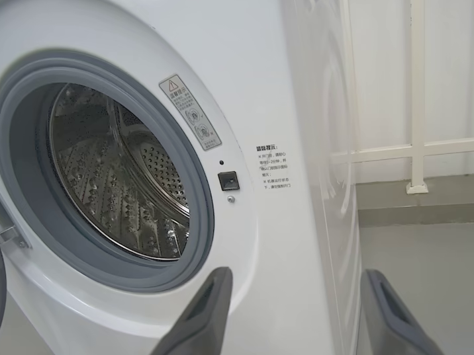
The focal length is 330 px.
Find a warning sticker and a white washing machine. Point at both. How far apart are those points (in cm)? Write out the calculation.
Warning sticker: at (173, 86), depth ≈ 32.3 cm
White washing machine: at (161, 123), depth ≈ 34.4 cm
Difference in the image plane ≈ 3.5 cm
Depth difference = 34.4 - 32.3 = 2.1 cm
Total distance = sqrt(difference in the image plane^2 + depth difference^2) = sqrt(3.5^2 + 2.1^2) = 4.1 cm
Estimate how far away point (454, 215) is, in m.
1.054
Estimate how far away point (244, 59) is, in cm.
27.8
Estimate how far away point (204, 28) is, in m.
0.274
